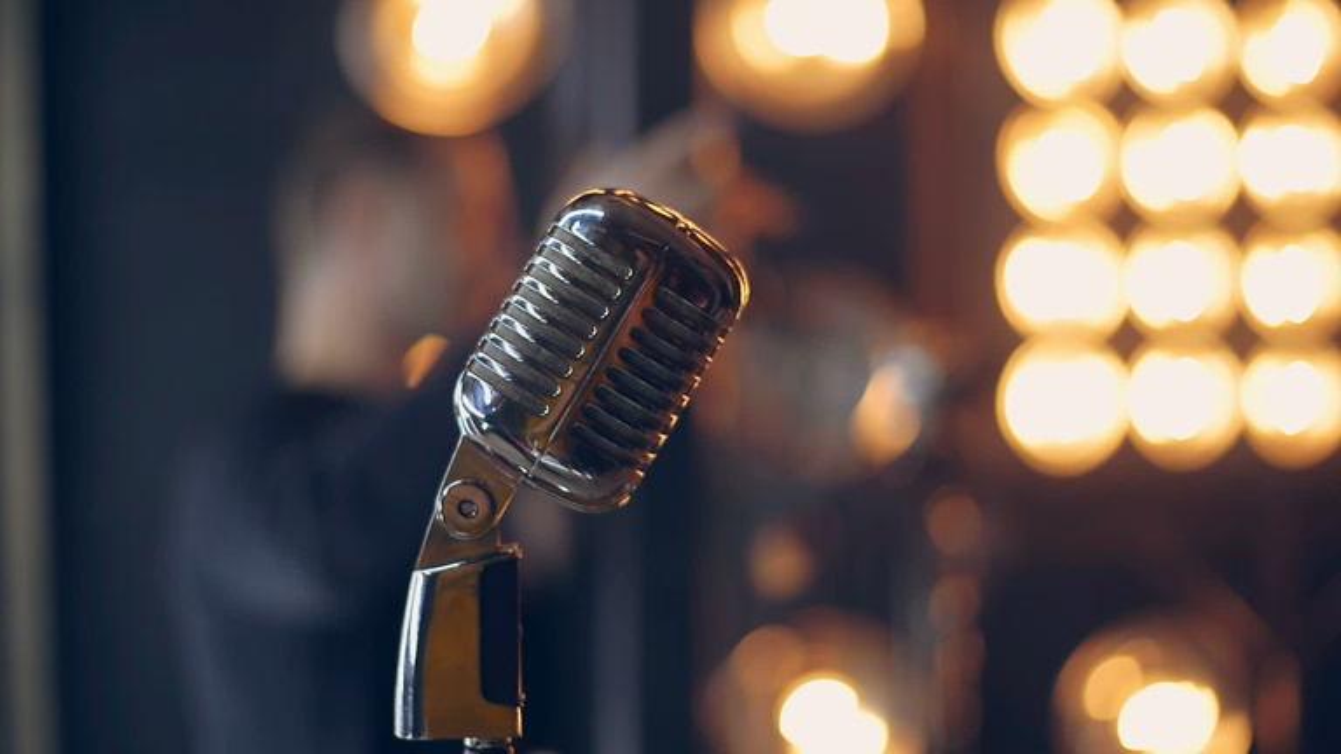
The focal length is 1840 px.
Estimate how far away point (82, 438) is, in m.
1.394
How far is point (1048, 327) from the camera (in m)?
1.408
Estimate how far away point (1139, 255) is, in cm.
141.9
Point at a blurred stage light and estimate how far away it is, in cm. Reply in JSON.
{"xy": [1062, 405], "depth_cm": 141.9}
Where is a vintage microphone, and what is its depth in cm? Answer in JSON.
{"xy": [554, 437], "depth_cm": 60.6}
